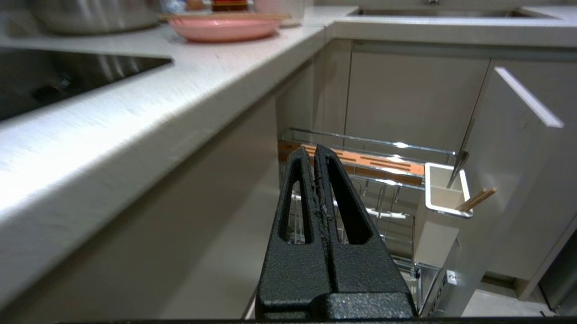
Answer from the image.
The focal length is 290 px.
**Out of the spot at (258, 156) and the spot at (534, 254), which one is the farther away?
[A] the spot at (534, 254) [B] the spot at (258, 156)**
[A]

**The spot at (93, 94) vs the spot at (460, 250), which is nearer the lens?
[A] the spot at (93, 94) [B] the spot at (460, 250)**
[A]

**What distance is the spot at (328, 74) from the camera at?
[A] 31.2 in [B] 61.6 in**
[A]

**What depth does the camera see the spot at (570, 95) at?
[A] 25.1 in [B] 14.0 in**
[A]

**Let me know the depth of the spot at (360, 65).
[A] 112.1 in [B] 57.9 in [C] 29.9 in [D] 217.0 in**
[C]

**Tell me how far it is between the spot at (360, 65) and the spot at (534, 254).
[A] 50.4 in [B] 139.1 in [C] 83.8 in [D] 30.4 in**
[D]

